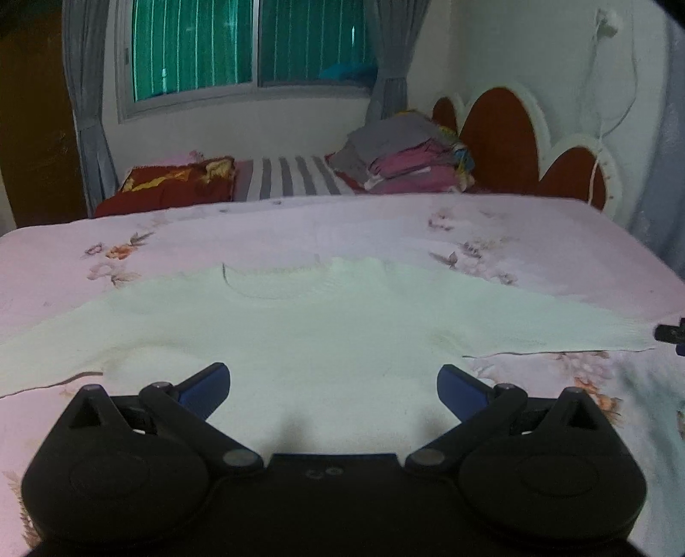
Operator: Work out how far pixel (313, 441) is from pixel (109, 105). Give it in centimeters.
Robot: 208 cm
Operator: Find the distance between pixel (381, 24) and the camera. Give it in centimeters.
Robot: 133 cm
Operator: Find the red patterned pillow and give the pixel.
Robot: (171, 184)
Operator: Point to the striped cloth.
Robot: (296, 176)
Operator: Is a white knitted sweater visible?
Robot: yes
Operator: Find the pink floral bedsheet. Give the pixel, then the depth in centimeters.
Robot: (385, 227), 51 cm
